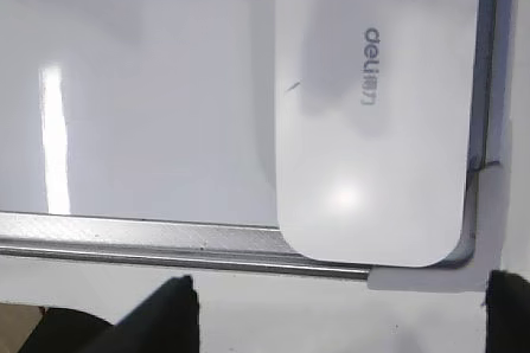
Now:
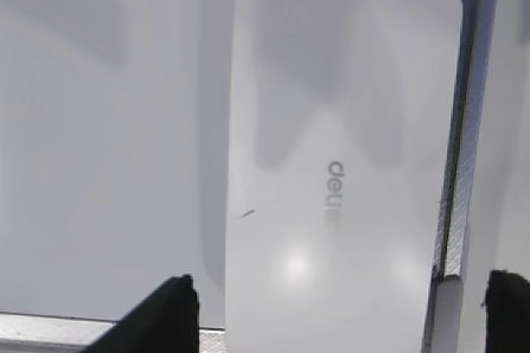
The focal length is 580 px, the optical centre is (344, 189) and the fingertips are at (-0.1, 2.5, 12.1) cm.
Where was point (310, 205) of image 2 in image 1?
[349, 73]
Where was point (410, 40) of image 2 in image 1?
out of view
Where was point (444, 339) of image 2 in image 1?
[488, 230]
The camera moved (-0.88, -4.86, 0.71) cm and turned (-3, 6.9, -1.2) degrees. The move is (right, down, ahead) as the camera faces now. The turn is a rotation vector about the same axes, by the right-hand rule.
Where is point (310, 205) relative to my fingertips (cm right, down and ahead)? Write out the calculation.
In image 1: (349, 73)
Lens distortion: small
Without the rotation = (349, 73) rotated by (3, -6.9, 1.2) degrees = (281, 40)
Disparity in y = 40 − 205 = -165 px
Pixels from centre = 40 − 189 = -149 px
Depth = (focal length × move down − pixels from centre × move ahead) / disparity = (580 × (-4.86) − (-149) × 0.71) / (-165) = (-2818.8 − (-105.79)) / (-165) = -2713.01 / (-165) = 16.4 cm
Right of the camera = (x − centre x) × depth / focal length = (310 − 344) × 16.4 / 580 = -1.0 cm
Down from the camera = (y − centre y) × depth / focal length = (205 − 189) × 16.4 / 580 = 0.5 cm
Offset = (right, down, depth) − fingertips = (-1.0, 0.5, 16.4) − (-0.1, 2.5, 12.1) = (-0.9, -2.0, 4.3) cm
Is that point where the fingertips would close? no
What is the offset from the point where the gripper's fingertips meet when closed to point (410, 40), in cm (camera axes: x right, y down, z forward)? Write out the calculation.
In image 1: out of view, so can't triangulate
Depth by eye ≈ 15.5 cm
Right of the camera = (x − centre x) × depth / focal length = (410 − 344) × 15.5 / 580 = 1.8 cm
Down from the camera = (y − centre y) × depth / focal length = (40 − 189) × 15.5 / 580 = -4.0 cm
Offset = (right, down, depth) − fingertips = (1.8, -4.0, 15.5) − (-0.1, 2.5, 12.1) = (1.9, -6.5, 3.4) cm
Is that point where the fingertips would close? no
